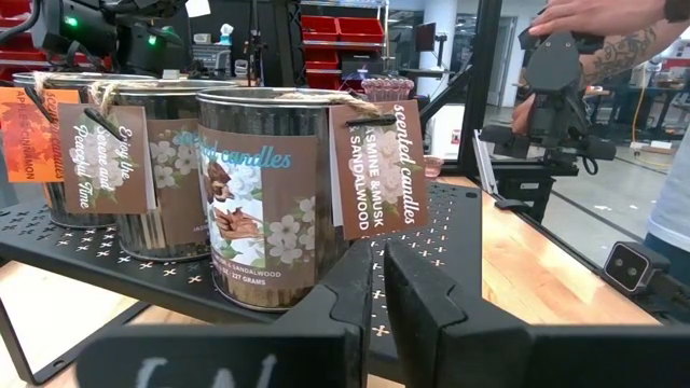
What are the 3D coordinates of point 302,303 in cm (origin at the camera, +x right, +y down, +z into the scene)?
(-0.9, 2.0, 6.7)

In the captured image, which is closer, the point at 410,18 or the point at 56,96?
the point at 56,96

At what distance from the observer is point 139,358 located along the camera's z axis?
34 millimetres

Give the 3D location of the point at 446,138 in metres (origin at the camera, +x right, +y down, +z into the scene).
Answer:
(0.245, -0.146, 0.863)

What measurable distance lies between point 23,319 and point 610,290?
63.6cm

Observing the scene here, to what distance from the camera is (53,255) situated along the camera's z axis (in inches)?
7.64

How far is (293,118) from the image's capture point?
127mm

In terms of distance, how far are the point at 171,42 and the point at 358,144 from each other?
1.565ft

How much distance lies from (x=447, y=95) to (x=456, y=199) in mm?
570

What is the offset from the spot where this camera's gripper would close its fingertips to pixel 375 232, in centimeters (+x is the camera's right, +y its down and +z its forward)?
(0.1, -0.6, 2.6)

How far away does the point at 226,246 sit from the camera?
0.490 feet

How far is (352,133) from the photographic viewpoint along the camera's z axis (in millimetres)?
129

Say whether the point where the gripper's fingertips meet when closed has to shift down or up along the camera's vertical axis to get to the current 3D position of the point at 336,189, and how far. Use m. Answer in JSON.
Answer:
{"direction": "up", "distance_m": 0.022}

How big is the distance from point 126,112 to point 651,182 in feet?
15.051

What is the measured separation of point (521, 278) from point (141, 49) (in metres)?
0.560

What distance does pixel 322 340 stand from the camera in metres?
0.035

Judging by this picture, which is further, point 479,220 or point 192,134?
point 479,220

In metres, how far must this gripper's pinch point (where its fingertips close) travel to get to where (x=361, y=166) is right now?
0.038

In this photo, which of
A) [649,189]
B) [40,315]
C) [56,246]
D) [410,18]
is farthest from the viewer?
[410,18]

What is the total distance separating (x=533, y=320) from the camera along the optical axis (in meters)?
0.354

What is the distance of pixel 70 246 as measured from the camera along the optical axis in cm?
20.3

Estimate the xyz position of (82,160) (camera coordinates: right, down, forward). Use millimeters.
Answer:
(-122, -17, 159)

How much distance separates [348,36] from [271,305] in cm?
429.4

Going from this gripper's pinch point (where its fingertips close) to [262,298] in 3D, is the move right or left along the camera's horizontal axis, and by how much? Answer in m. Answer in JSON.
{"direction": "left", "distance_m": 0.047}

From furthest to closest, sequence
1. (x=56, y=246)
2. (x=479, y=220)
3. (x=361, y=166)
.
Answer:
(x=479, y=220)
(x=56, y=246)
(x=361, y=166)

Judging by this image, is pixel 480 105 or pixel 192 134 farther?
pixel 480 105

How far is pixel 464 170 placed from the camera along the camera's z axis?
0.835m
